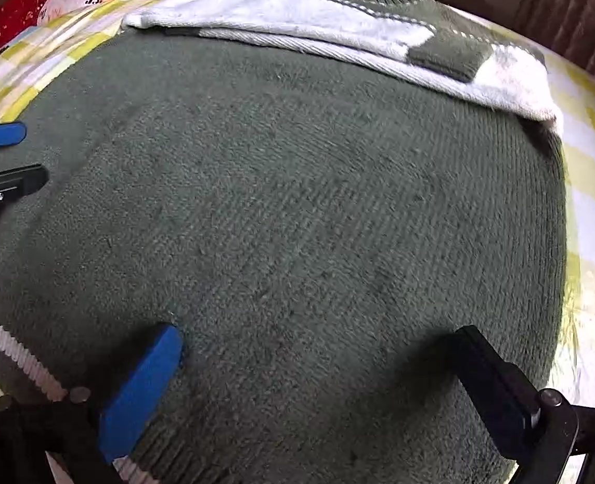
Question: Let me check the distance from the spot at pixel <328, 414> to the spot at pixel <361, 211>. [centimeters] Answer in a sentence.
Answer: The spot at pixel <328, 414> and the spot at pixel <361, 211> are 7.6 cm apart.

Question: How much greater is the camera distance to the spot at pixel <336, 255> than to the spot at pixel <322, 392>? [centimeters] Answer in a sentence.
Answer: From the viewpoint, the spot at pixel <336, 255> is farther than the spot at pixel <322, 392> by approximately 2.2 cm.

Question: How far is the spot at pixel <322, 392> away from the spot at pixel <570, 390>? [centimeters] Answer in a sentence.
Answer: The spot at pixel <322, 392> and the spot at pixel <570, 390> are 11.7 cm apart.

Question: How far from the camera would you say the spot at pixel <328, 414> is? [centimeters] Answer in a sentence.
Answer: Measured from the camera, the spot at pixel <328, 414> is 9.0 cm away.

Question: The spot at pixel <361, 211> — depth? [centimeters] Answer in a sentence.
Answer: The spot at pixel <361, 211> appears at a camera distance of 12.4 cm.

